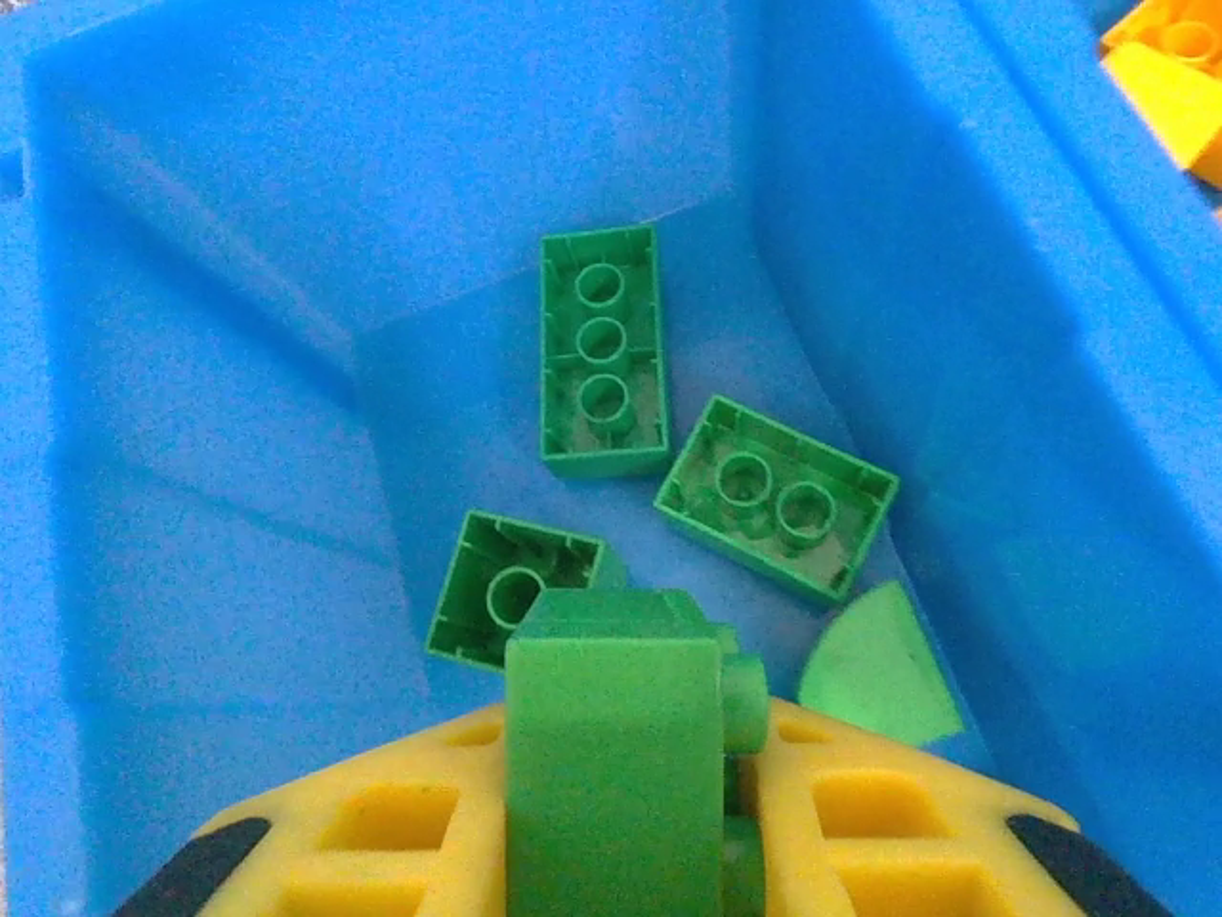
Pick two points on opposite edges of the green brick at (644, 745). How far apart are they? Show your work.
Actual size ≈ 2.4 cm
Endpoints: (505, 745), (762, 745)
Apparent size = 762 − 505 = 257 px
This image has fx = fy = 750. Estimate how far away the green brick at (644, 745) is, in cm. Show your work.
Distance = focal length × actual size ÷ apparent size = 750 × 2.4 ÷ 257 = 7.0 cm
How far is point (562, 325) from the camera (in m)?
0.201
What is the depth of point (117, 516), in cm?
11.3
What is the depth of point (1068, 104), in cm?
9.7
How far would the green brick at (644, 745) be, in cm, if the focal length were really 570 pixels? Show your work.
Distance = focal length × actual size ÷ apparent size = 570 × 2.4 ÷ 257 = 5.3 cm
